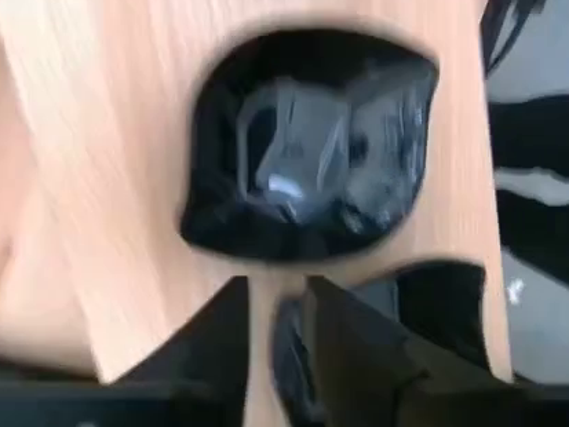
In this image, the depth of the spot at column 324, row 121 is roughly 6.4 inches.
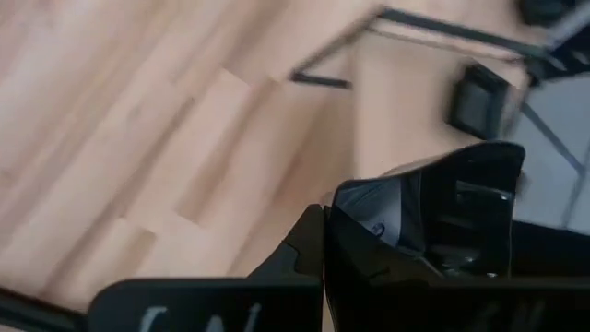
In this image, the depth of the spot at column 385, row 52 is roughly 10.6 inches.
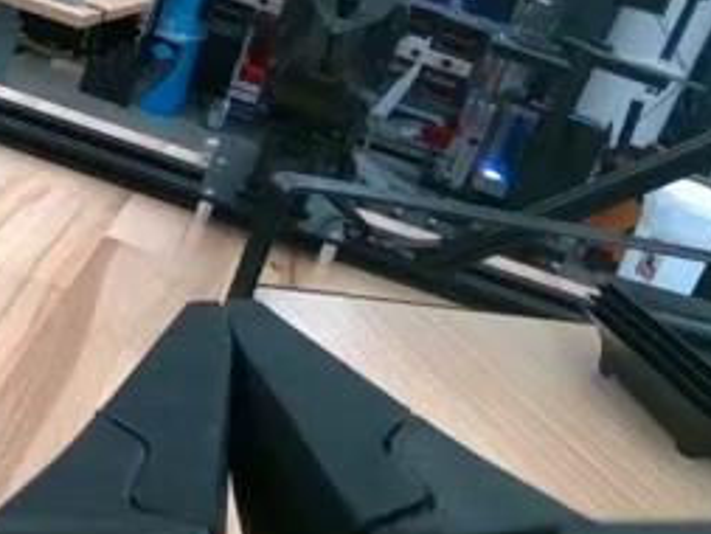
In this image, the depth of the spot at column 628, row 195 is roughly 31.6 inches.
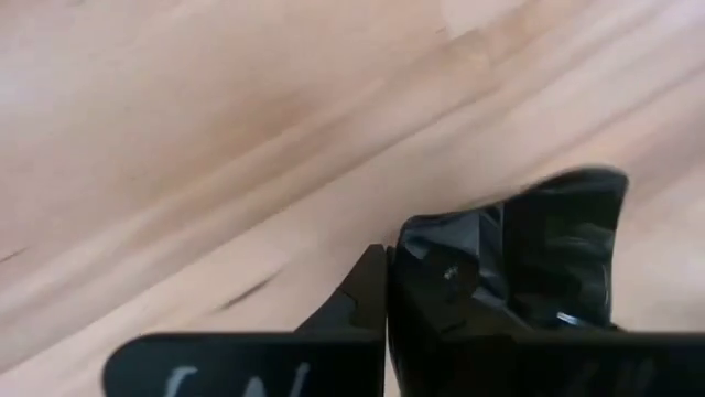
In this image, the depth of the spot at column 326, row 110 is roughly 5.2 inches.
